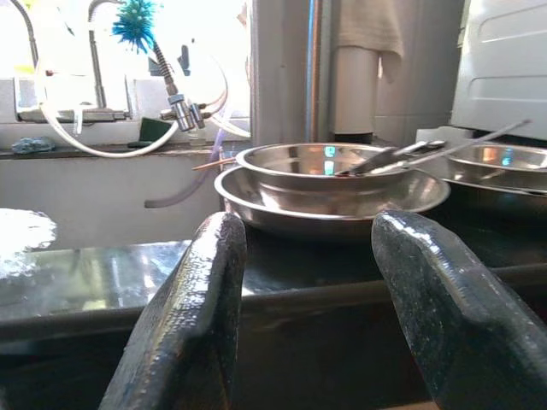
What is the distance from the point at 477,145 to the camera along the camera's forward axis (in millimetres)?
360

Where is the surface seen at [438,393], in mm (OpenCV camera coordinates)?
(34, 40, 68)

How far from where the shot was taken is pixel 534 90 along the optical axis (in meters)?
0.450

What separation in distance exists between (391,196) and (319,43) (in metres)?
0.240

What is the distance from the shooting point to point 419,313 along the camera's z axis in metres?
0.074

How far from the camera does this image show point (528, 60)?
1.495 ft

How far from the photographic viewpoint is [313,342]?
0.667 ft

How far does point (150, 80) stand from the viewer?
0.636 metres

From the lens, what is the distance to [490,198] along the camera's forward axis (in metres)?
0.266

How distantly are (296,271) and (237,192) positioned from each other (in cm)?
9.7

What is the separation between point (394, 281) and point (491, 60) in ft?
1.870

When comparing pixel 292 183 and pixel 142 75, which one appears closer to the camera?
pixel 292 183

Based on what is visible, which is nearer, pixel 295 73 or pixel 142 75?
pixel 295 73

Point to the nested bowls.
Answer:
(329, 176)

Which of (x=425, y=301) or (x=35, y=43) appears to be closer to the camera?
(x=425, y=301)

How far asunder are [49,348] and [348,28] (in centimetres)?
54.8

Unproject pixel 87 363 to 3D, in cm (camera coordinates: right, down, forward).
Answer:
(-9.9, 8.9, 18.1)

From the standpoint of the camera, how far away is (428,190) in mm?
250
